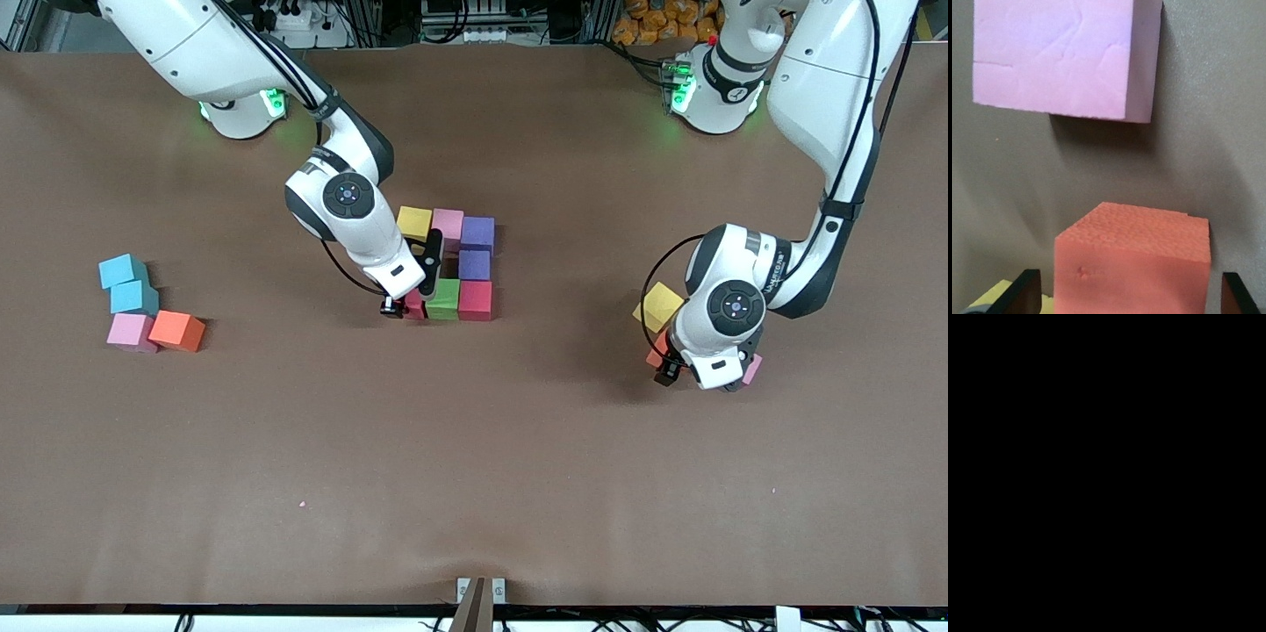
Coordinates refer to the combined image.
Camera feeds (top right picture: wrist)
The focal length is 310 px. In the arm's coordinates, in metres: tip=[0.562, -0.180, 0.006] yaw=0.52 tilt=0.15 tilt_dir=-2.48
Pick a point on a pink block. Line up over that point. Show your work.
Pink block: pixel (1061, 46)
Where the gripper would land: (1132, 287)
Error right in the image ≈ -0.012 m
Error up in the image ≈ 0.112 m
Image right, in the arm's axes = (cos(yaw), sin(yaw)) = (cos(0.52), sin(0.52)) = (0.868, 0.497)
Image up, in the arm's axes = (-sin(yaw), cos(yaw)) = (-0.497, 0.868)
Move = error right × image right + error up × image up = -0.012 × (0.868, 0.497) + 0.112 × (-0.497, 0.868) = (-0.066, 0.091) m
Goal = tip + move = (0.562, -0.180) + (-0.066, 0.091) = (0.496, -0.089) m
Length of the move = √((-0.066)² + 0.091²) = 0.112 m
Lined up before moving (within 0.02 m)? 0.112 ≥ 0.02, so no
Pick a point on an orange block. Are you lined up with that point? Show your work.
Orange block: pixel (1132, 284)
Where the gripper would land: (1132, 287)
Error right in the image ≈ 0.011 m
Error up in the image ≈ 0.026 m
Image right, in the arm's axes = (cos(yaw), sin(yaw)) = (cos(0.52), sin(0.52)) = (0.868, 0.497)
Image up, in the arm's axes = (-sin(yaw), cos(yaw)) = (-0.497, 0.868)
Move = error right × image right + error up × image up = 0.011 × (0.868, 0.497) + 0.026 × (-0.497, 0.868) = (-0.003, 0.028) m
Goal = tip + move = (0.562, -0.180) + (-0.003, 0.028) = (0.559, -0.152) m
Length of the move = √((-0.003)² + 0.028²) = 0.028 m
Lined up (within 0.02 m)? 0.028 ≥ 0.02, so no
